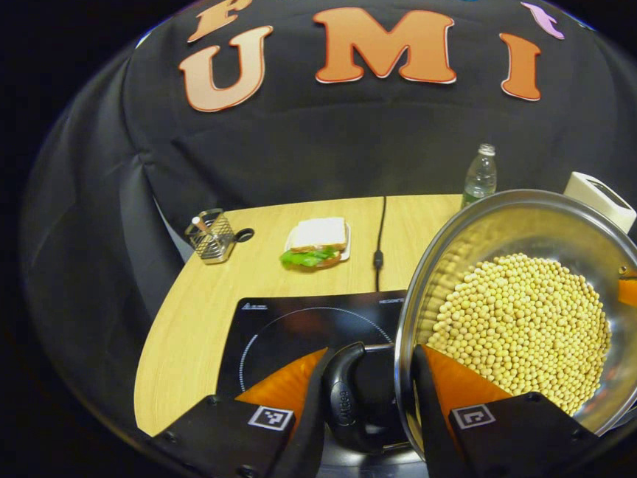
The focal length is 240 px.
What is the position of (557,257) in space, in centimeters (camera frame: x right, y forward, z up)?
(24.3, 14.9, -2.0)

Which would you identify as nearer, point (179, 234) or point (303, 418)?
point (303, 418)

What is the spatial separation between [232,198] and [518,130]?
0.930 m

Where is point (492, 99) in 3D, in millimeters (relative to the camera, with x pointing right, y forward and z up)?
(423, 390, 434)

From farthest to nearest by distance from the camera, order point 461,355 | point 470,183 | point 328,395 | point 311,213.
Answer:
point 311,213 > point 470,183 > point 461,355 > point 328,395

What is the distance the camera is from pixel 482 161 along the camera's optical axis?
33.2cm

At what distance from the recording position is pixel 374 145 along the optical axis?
22.70 inches

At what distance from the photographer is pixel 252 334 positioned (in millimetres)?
291

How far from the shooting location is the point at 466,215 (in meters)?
0.146

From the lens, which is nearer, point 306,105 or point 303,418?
point 303,418

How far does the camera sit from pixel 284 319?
306 mm

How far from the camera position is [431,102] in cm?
45.3

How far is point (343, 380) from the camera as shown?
10.2 cm

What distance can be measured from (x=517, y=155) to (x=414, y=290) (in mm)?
688

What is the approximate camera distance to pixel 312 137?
1.938 feet

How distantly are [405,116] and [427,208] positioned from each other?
0.285 m

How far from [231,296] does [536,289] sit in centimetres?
47.2

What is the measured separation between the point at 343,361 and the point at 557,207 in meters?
0.236

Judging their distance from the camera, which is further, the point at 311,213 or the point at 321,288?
the point at 311,213

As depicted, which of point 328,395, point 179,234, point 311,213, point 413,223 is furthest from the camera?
point 179,234

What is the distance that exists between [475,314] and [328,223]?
1.255ft

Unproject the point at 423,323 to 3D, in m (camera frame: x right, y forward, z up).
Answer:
(0.072, 0.144, -0.068)

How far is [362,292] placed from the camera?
0.370 meters
